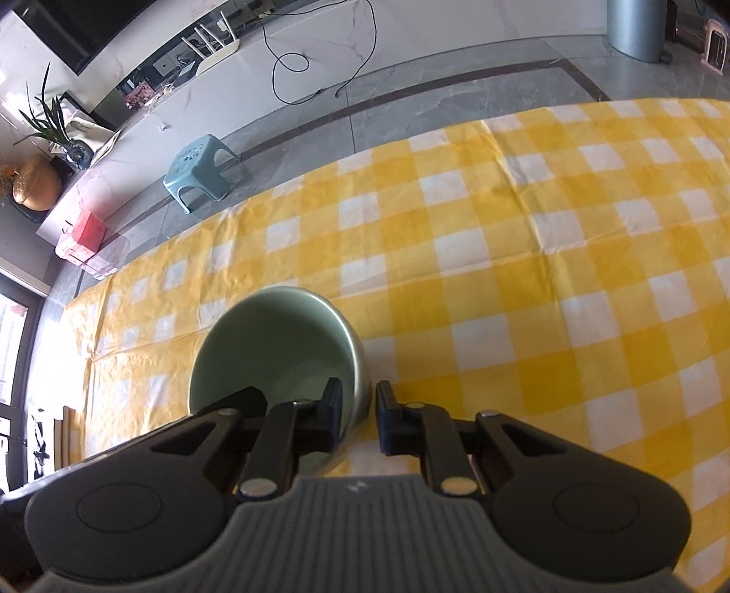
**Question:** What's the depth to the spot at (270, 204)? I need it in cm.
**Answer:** Approximately 29.1 cm

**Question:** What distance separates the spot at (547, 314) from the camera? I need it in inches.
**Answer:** Approximately 6.8 in

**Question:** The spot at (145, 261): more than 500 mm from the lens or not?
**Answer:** Nope

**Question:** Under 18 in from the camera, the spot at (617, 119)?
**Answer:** Yep

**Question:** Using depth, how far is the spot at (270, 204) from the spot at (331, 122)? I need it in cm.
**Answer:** Approximately 90.8 cm

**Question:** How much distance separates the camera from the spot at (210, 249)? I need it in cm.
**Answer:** Approximately 29.9 cm

